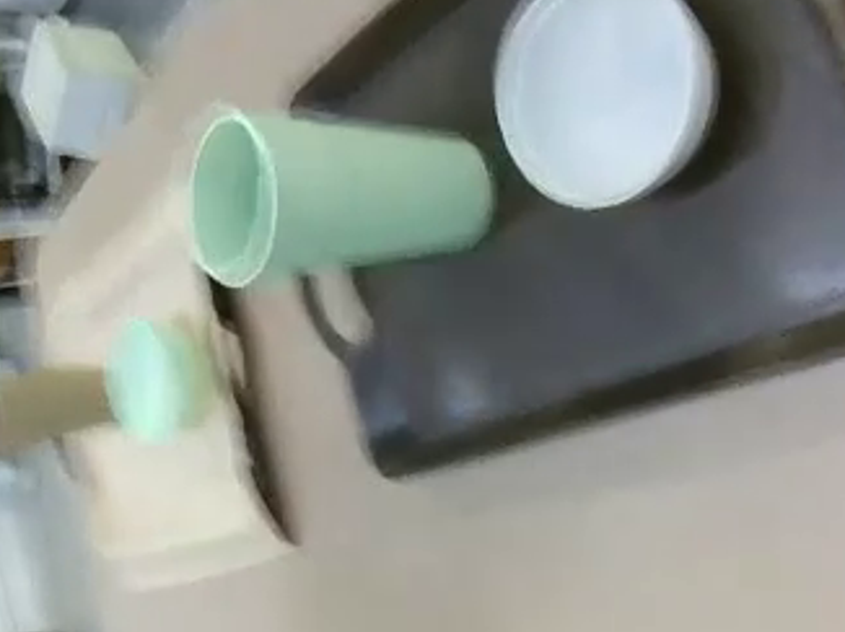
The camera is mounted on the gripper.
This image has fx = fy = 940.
**the pale green cup located at (294, 192), width
Use cm.**
7.5 cm

**What's the physical length of the pale green cup located at (294, 192) in cm?**
17.0 cm

**What depth would a depth sensor at the camera report for the dark tray in cm?**
41.0 cm

